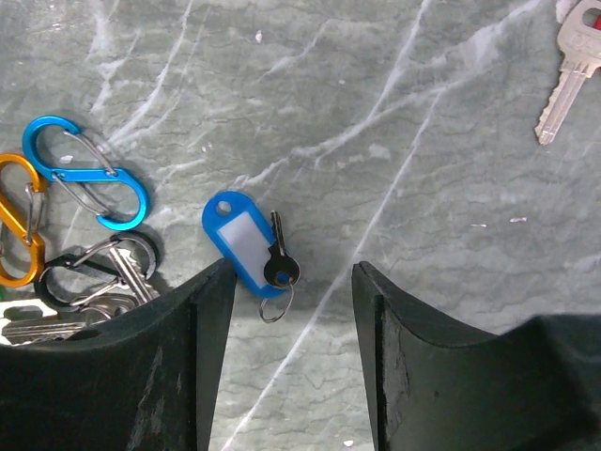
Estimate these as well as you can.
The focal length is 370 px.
Prompt: Would turning the camera to the left make the yellow carabiner at x=11, y=216 drift toward the edge of the frame?
Response: No.

Prompt: If the yellow carabiner at x=11, y=216 and the blue tag at x=235, y=225 are sorted by x with reverse=True, which ends up last, the yellow carabiner at x=11, y=216 or the blue tag at x=235, y=225?
Response: The yellow carabiner.

